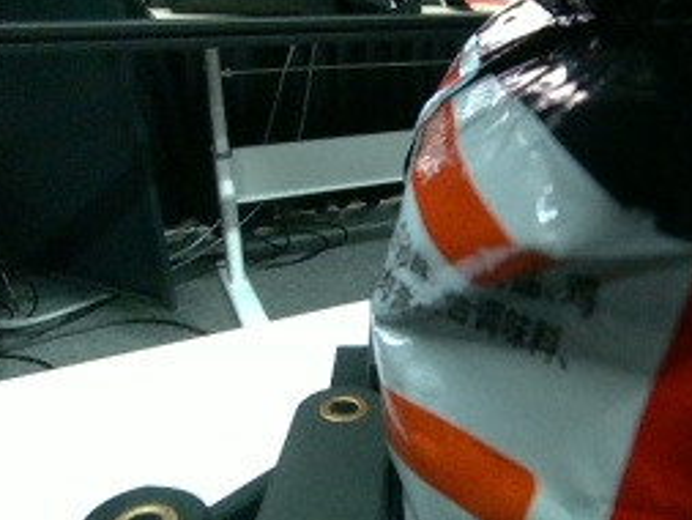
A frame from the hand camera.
- What is the direct line distance between the bag at x=646, y=291 and pixel x=687, y=346?
- 0.6 cm
- For this image, is the camera closer to the bag at x=646, y=291 or not, when compared with pixel x=313, y=469?
- Yes
- Which sits closer to the camera, pixel x=447, y=428 or pixel x=69, y=72, in this frame?
- Pixel x=447, y=428
- distance camera pixel x=378, y=195
- 214.3 cm
- When you look at this picture and think about how far things are from the camera, which would you say is nearer, pixel x=170, y=286 or pixel x=214, y=31?
- Pixel x=214, y=31
- Estimate depth: pixel x=687, y=346.
- 4.6 cm
